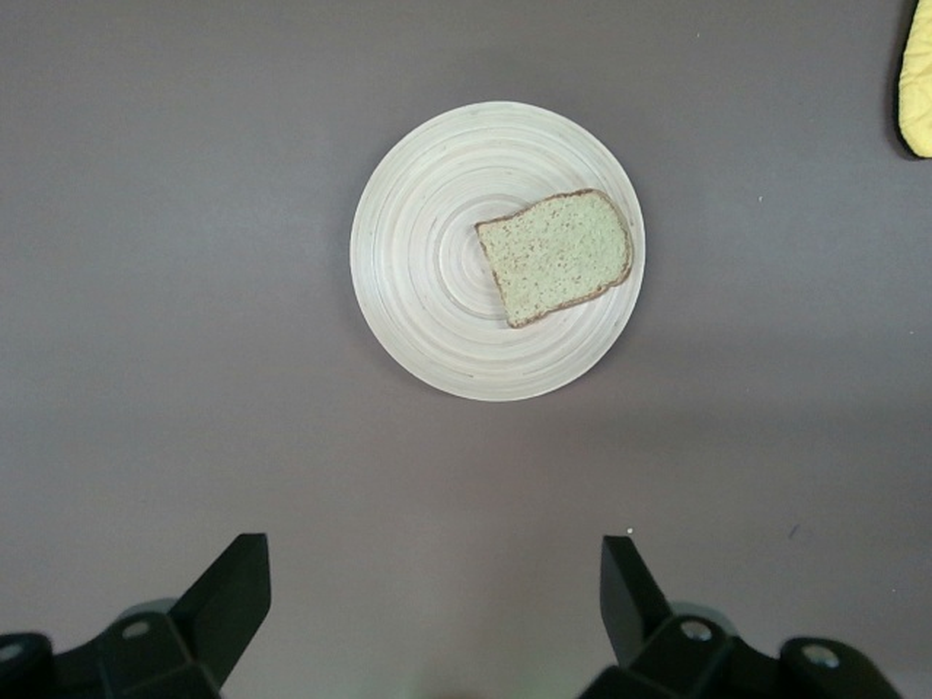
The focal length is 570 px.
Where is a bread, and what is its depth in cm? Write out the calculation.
Location: (558, 254)
Edge pixels: (493, 277), (627, 228)
Apparent size = sqrt((627 - 493)^2 + (277 - 228)^2) = 143 px
True size: about 14.3 cm
Depth = focal length * true size / apparent size = 570 * 14.3 / 143 = 57.0 cm
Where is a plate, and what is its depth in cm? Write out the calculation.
Location: (481, 160)
Edge pixels: (498, 102), (498, 399)
Apparent size = 399 - 102 = 297 px
True size: about 30.5 cm
Depth = focal length * true size / apparent size = 570 * 30.5 / 297 = 58.5 cm
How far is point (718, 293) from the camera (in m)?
0.61
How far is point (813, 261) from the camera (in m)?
0.60
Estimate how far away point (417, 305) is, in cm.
61.0
